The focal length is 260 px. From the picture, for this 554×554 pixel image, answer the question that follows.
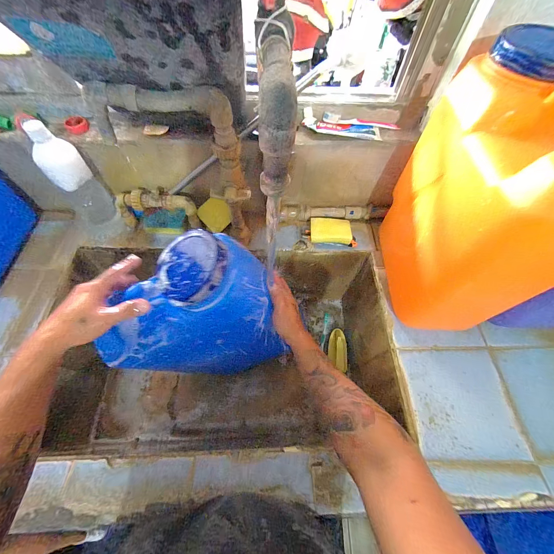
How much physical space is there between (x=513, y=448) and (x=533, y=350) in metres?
0.222

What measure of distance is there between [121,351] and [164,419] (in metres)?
0.370

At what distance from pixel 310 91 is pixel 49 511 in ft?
2.933

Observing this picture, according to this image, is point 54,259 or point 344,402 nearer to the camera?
point 344,402

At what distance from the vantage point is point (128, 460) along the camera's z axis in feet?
1.441

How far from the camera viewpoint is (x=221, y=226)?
655mm

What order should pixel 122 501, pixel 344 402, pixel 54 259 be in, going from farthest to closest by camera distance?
pixel 54 259 > pixel 122 501 > pixel 344 402

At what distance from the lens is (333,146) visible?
1.858 feet

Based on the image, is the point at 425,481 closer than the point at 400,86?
Yes

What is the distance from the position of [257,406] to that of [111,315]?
0.549m

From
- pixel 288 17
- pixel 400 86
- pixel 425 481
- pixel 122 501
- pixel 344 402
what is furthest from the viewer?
pixel 400 86

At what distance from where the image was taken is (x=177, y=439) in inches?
27.65

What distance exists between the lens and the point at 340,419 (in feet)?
1.184

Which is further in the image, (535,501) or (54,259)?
(54,259)

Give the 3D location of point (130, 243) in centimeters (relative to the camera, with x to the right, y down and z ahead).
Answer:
(-38.5, -8.9, 67.4)

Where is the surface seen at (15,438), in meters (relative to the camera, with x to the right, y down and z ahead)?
(-0.282, 0.174, 0.276)

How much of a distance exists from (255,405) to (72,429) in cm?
48.3

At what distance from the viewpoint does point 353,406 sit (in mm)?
361

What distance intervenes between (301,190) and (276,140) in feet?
1.555

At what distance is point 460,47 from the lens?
1.486ft

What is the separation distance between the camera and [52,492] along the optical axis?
41.0 centimetres

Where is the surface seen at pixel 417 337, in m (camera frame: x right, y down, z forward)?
(0.304, 0.130, 0.553)

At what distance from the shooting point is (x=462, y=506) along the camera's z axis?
0.429 meters
